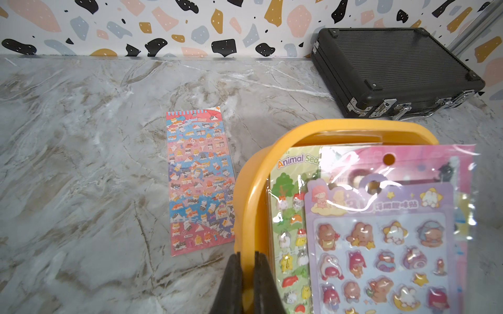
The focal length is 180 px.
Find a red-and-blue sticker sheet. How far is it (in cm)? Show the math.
Pixel: (201, 171)
Opposite edges: (199, 110), (204, 248)
Apparent size = √((204 - 199)² + (248 - 110)²) = 138 px
Physical size ≈ 21.0 cm
Depth = focal length · physical size / apparent size = 180 · 21.0 / 138 = 27.4 cm
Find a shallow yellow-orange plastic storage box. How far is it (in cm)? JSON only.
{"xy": [334, 131], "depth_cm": 10.7}
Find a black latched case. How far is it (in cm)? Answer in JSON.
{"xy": [390, 72], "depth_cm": 33.3}
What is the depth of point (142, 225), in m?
0.221
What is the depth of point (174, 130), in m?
0.289
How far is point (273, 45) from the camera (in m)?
0.421
